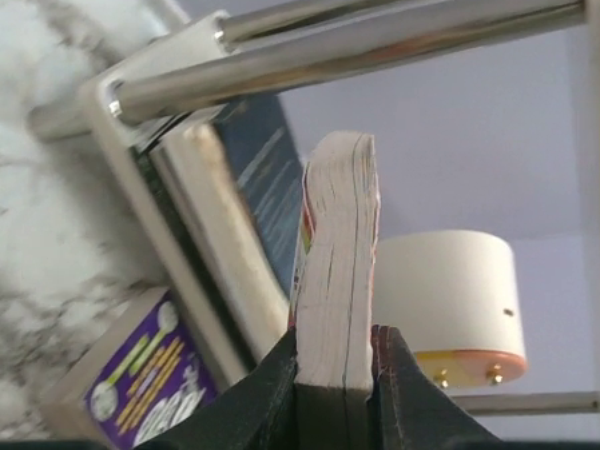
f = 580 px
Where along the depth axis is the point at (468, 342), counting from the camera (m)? About 0.685 m
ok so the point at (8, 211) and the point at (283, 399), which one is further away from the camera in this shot The point at (8, 211)
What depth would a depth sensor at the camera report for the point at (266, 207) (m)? About 0.415 m
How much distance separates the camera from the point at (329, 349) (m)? About 0.116 m
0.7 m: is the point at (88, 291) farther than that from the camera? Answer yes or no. No
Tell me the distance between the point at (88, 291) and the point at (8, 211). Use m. About 0.077 m
